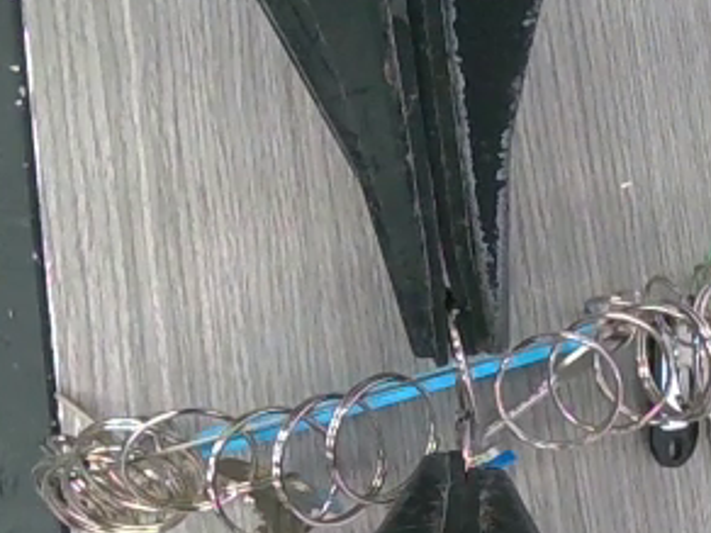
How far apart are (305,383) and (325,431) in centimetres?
1.7

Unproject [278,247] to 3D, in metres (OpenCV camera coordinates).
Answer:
(-0.022, -0.005, 0.286)

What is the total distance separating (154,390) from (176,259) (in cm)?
3.8

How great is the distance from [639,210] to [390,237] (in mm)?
176

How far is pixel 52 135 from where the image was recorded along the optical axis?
29.1cm

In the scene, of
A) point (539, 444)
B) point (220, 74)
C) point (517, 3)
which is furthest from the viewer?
point (220, 74)

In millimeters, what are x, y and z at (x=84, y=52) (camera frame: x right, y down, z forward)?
(-77, -61, 295)

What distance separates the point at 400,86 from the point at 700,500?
0.206 m

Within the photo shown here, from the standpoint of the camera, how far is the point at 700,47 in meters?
0.302

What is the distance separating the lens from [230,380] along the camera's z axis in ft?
0.914

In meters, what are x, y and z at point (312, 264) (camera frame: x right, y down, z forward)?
(-0.012, 0.000, 0.286)

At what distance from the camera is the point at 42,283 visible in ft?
0.928

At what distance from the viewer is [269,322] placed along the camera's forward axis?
0.925ft

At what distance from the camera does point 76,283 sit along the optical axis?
28.3 cm

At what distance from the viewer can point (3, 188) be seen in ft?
0.943

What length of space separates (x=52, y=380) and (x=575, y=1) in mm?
194

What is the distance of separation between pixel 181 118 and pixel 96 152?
1.02 inches

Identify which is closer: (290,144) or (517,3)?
(517,3)

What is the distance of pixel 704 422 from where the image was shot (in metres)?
0.280

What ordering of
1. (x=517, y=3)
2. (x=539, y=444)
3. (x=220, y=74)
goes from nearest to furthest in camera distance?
(x=517, y=3)
(x=539, y=444)
(x=220, y=74)

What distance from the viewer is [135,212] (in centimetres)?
28.7

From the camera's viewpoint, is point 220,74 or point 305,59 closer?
point 305,59

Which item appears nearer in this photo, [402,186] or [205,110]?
[402,186]
